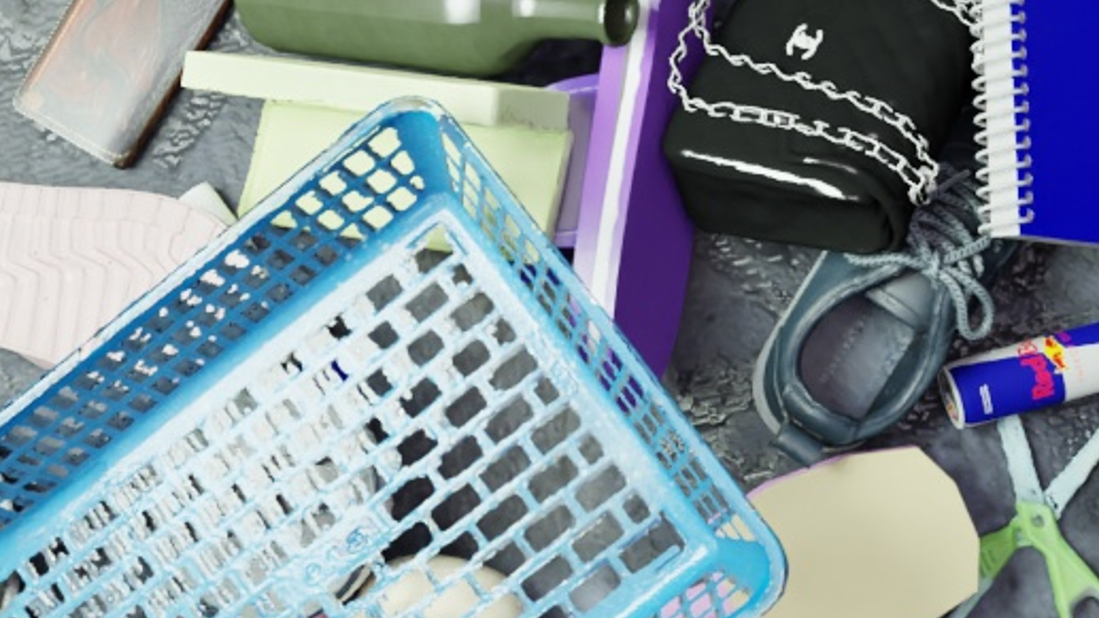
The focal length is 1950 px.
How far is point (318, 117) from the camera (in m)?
0.877
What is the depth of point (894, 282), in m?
0.890
